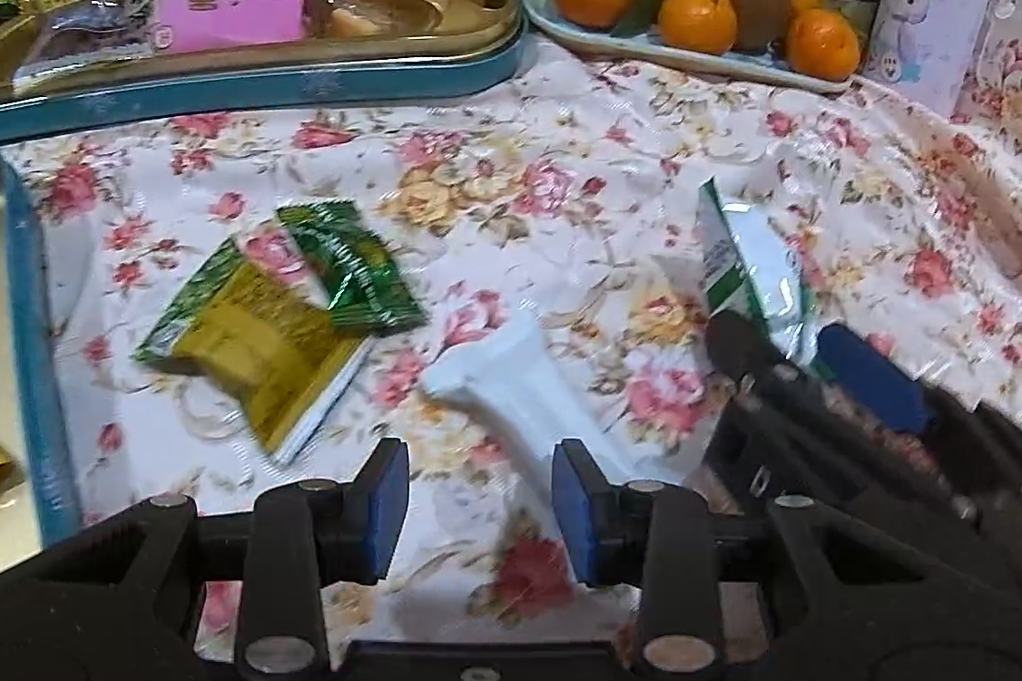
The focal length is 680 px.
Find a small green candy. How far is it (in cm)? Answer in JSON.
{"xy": [348, 268], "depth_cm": 21.1}
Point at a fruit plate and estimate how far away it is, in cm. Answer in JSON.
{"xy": [657, 56], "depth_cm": 30.2}
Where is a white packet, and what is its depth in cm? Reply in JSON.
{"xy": [530, 395], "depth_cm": 19.2}
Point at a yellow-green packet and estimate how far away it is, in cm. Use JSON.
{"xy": [259, 358], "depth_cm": 18.9}
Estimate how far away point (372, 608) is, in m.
0.171
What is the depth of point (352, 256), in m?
0.215
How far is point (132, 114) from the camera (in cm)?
25.7
